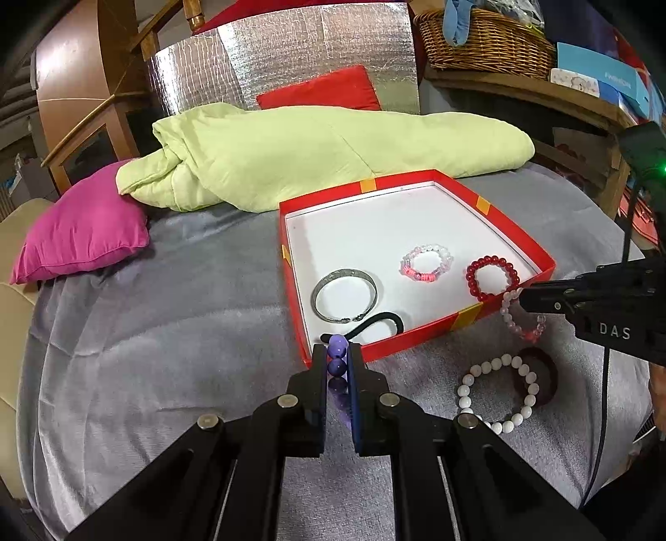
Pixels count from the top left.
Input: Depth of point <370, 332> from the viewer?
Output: 216 millimetres
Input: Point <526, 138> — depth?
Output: 367 millimetres
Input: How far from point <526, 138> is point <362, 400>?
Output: 619 millimetres
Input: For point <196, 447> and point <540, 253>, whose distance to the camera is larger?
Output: Point <540, 253>
